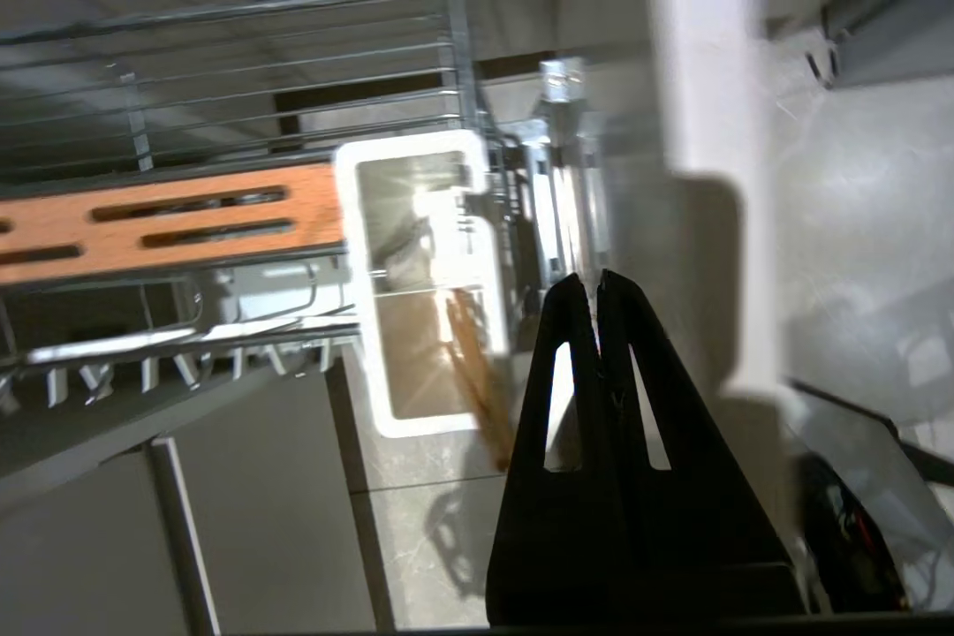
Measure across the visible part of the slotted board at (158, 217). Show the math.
True size ≈ 4.8 cm
Endpoints: (155, 183), (164, 265)
Apparent size = sqrt((164 - 155)^2 + (265 - 183)^2) = 82 px
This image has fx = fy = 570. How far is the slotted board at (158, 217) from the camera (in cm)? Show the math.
Distance = focal length * true size / apparent size = 570 * 4.8 / 82 = 33.4 cm
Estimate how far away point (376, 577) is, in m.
0.976
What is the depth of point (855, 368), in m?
0.890
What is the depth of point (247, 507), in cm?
58.6
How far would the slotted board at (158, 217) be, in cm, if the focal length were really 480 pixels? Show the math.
Distance = focal length * true size / apparent size = 480 * 4.8 / 82 = 28.1 cm
